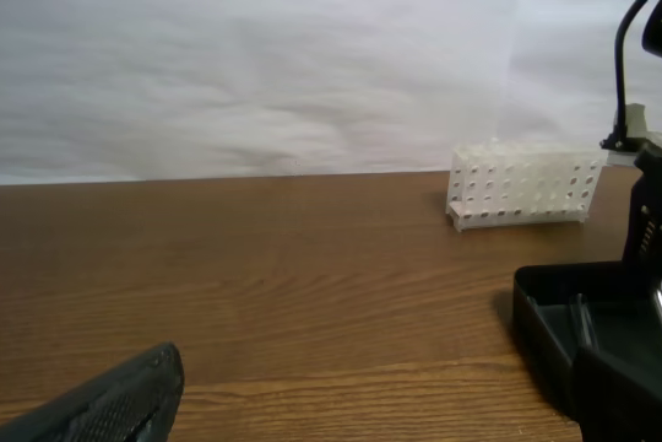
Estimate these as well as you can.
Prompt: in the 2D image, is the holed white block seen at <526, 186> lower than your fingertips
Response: no

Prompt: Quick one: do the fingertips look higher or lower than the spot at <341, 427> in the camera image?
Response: higher

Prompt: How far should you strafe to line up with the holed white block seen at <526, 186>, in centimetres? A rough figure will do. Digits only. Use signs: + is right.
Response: 17

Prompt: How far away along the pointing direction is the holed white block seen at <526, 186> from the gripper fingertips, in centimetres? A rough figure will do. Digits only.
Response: 38

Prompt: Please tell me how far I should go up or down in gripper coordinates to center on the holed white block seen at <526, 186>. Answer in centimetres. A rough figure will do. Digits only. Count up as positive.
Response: -10

